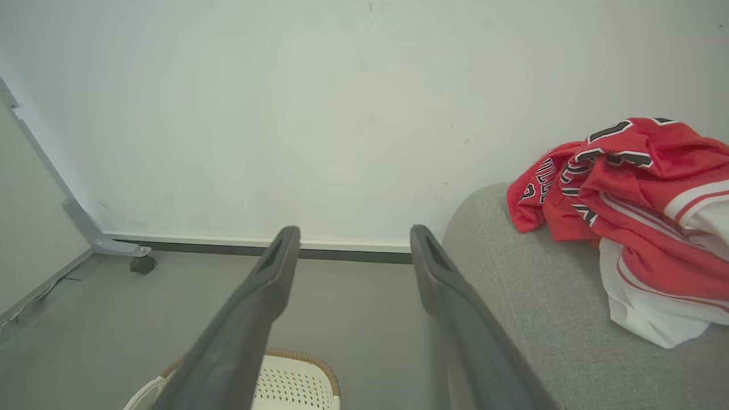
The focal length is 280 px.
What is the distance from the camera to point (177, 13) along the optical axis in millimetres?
511

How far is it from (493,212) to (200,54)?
63.7cm

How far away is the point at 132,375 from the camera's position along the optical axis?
23.15 inches

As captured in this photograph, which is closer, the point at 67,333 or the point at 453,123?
the point at 453,123

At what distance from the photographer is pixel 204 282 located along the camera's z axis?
79.4 centimetres

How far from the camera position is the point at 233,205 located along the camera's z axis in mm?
759

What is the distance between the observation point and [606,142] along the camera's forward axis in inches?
9.37

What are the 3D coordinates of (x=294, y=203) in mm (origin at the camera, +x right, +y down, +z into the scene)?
(-190, -58, 726)

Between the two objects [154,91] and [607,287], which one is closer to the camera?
[607,287]

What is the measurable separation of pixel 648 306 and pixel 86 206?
126.4cm

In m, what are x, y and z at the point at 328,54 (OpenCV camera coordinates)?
(-0.073, -0.322, 0.518)

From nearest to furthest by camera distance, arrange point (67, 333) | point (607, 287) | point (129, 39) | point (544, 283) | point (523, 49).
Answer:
point (607, 287) → point (544, 283) → point (523, 49) → point (129, 39) → point (67, 333)

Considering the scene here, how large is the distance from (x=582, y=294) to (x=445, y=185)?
0.401 meters

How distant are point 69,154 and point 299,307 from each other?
2.623 feet

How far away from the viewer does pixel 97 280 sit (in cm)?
83.0

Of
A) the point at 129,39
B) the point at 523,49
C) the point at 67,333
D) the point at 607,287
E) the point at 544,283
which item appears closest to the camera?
the point at 607,287

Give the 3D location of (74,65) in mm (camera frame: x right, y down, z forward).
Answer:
(-685, -374, 595)

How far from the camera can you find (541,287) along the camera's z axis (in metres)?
0.285

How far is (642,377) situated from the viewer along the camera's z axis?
19.6 centimetres

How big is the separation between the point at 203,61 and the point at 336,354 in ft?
2.228

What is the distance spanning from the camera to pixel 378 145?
603 mm

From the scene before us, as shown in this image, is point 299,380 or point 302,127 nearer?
point 299,380

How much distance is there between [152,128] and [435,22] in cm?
68.2
